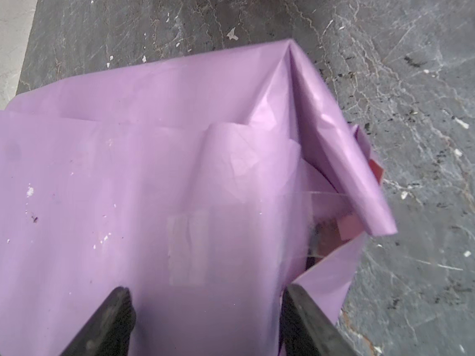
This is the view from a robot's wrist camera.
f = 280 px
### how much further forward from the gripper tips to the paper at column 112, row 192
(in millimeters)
~34mm.

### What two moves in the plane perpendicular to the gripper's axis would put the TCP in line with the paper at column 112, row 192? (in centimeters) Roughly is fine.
Left: 4cm / up: 2cm.

